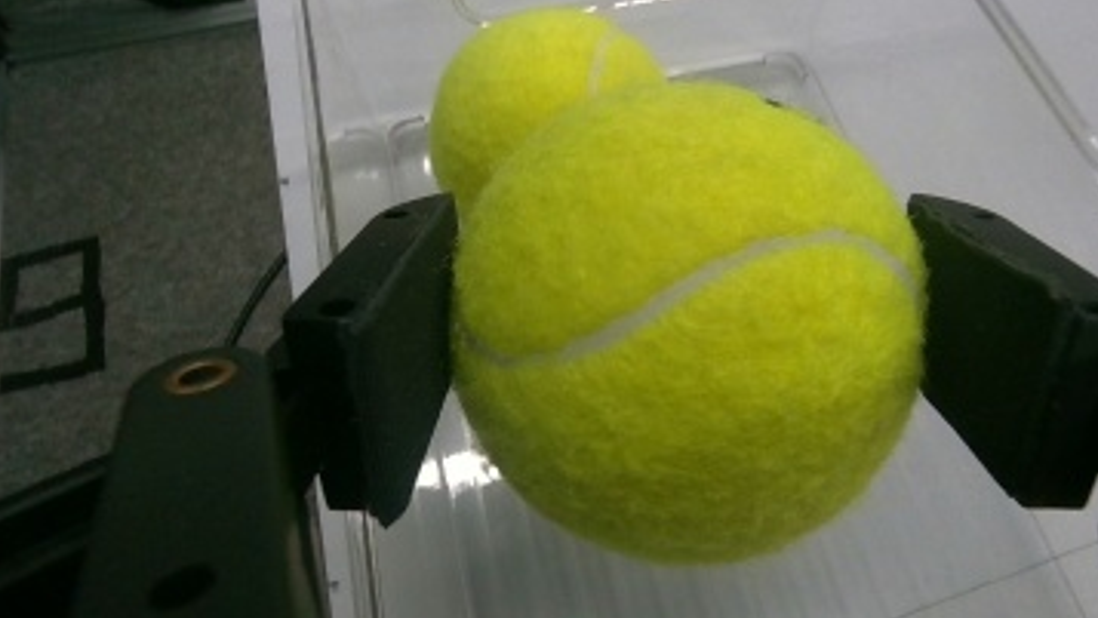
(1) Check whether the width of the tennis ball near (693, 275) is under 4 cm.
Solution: No
